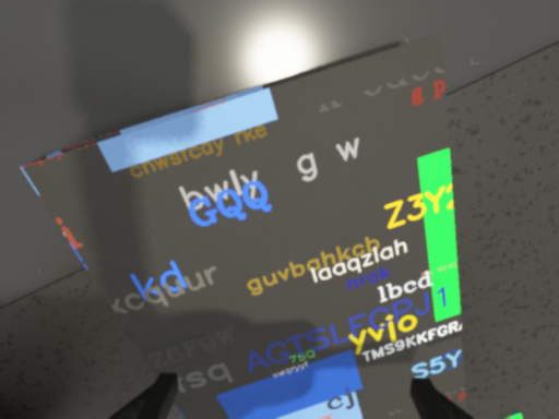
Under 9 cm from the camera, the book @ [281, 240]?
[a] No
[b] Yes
[a] No
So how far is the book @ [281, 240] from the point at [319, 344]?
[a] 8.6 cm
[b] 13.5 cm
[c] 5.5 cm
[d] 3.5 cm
[c] 5.5 cm
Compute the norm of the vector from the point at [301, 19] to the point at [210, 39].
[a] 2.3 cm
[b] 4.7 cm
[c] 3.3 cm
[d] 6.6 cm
[c] 3.3 cm
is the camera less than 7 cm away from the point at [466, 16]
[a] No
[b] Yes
[a] No
